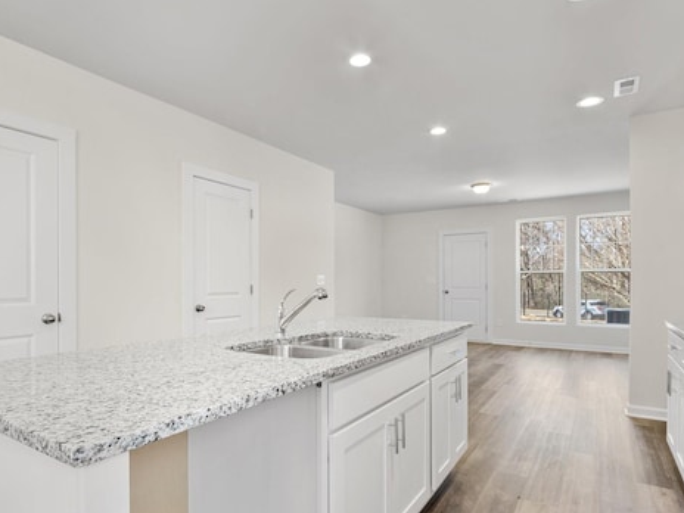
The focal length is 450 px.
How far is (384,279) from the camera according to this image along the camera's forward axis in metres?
9.06

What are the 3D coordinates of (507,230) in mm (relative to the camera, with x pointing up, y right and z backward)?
(424, 2816, -7859)

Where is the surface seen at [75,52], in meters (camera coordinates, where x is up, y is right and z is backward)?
(1.18, -1.55, -2.64)

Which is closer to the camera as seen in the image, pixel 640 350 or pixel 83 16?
pixel 83 16

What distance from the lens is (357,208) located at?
822 centimetres

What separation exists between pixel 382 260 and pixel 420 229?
38.6 inches

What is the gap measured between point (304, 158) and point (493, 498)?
3688 millimetres

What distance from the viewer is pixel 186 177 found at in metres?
3.53

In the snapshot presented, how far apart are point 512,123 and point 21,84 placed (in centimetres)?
351

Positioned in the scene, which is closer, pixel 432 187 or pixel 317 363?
pixel 317 363

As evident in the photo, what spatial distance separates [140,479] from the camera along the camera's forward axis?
1273 mm

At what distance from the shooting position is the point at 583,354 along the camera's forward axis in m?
6.72

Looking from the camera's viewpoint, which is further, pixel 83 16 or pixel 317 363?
pixel 83 16

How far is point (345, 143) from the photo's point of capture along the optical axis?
445cm

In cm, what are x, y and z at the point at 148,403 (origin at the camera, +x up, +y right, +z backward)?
(-31, -41, -92)

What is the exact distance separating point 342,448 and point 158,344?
852mm

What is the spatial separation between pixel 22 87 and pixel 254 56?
4.34 ft

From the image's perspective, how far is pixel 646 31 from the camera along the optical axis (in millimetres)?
2484

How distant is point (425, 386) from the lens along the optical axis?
2.06 metres

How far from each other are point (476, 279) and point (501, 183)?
2323mm

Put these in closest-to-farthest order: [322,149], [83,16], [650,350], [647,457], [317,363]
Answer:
[317,363] → [83,16] → [647,457] → [650,350] → [322,149]

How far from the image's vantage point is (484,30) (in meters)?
2.46

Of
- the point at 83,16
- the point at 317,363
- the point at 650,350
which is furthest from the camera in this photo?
the point at 650,350
